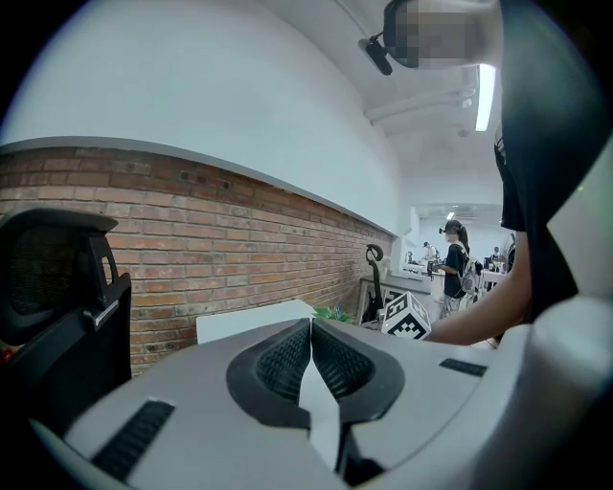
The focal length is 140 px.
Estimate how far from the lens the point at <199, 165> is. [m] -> approx. 0.510 m
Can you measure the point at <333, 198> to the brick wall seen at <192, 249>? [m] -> approx. 0.880 m
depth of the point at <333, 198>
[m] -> approx. 0.974 m
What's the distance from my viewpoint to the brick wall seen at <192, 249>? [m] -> approx. 0.532 m
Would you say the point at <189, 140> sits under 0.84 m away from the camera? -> yes
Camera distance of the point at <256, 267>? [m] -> approx. 0.759 m
